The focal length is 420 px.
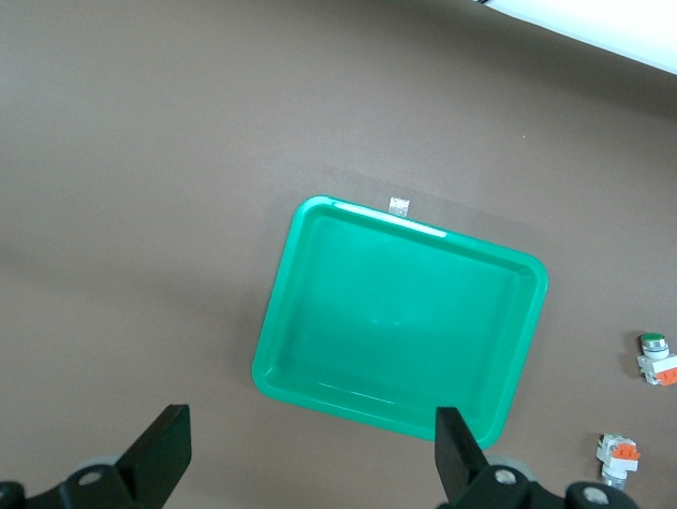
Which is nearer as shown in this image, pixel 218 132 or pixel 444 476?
pixel 444 476

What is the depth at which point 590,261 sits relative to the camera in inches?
21.75

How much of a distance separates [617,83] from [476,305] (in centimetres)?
34.4

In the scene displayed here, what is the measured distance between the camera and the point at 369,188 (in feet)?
1.777

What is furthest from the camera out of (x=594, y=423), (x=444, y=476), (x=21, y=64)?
(x=594, y=423)

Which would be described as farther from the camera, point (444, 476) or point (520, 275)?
point (520, 275)

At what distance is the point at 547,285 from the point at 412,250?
0.175 metres

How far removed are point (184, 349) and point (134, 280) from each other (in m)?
0.110

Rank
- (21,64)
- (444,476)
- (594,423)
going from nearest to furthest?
(444,476)
(21,64)
(594,423)

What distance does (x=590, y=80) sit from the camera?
539mm

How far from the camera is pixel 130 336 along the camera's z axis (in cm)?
54.5

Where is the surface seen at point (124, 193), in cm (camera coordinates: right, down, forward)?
(-27.5, -7.8, 53.5)

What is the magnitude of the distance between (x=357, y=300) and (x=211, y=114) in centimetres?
30.4

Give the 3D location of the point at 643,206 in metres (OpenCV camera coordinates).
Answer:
(0.407, -0.064, 0.550)

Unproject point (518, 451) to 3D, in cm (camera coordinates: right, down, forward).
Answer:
(24.8, 27.1, 56.4)

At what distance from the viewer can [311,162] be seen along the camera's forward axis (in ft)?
1.766

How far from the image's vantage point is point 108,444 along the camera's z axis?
552mm

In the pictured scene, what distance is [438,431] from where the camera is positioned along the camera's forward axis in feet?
0.470

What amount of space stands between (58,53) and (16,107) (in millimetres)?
88

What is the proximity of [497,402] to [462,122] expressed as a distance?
14.34 inches

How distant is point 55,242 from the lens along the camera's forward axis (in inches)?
21.11

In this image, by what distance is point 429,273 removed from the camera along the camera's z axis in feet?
1.801
